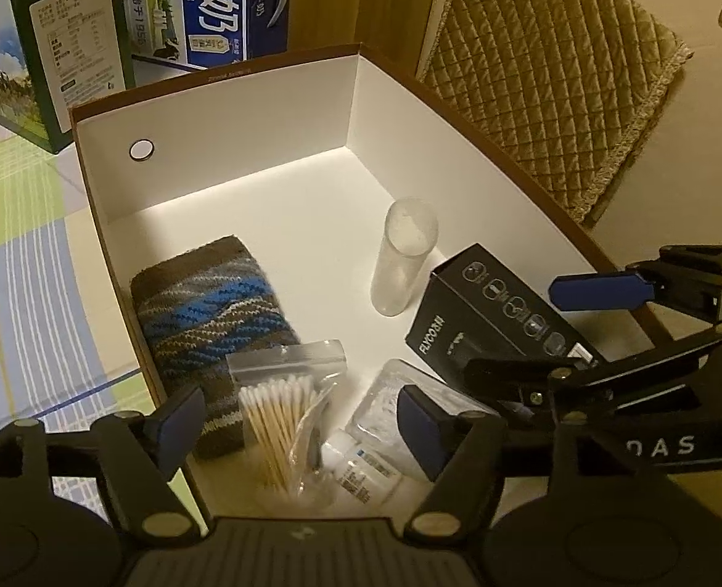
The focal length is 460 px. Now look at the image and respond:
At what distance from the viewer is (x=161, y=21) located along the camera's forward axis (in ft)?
1.426

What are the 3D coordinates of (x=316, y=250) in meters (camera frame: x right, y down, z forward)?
(-0.034, -0.033, 0.353)

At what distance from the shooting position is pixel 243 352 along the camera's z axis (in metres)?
0.268

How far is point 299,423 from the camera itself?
229 mm

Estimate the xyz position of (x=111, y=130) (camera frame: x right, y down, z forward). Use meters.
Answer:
(-0.171, -0.115, 0.273)

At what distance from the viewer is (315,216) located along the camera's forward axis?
14.63 inches

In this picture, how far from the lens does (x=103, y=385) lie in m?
0.262

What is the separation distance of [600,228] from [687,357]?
0.733 m

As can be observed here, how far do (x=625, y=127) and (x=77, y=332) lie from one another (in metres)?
0.697

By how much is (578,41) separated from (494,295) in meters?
0.542

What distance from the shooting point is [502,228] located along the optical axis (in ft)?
0.988

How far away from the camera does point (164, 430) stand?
102 millimetres

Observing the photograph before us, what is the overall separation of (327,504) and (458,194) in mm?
226

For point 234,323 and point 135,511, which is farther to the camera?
point 234,323

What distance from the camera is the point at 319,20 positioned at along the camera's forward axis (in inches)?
25.70

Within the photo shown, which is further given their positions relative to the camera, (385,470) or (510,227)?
(510,227)

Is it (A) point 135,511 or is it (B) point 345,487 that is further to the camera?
(B) point 345,487
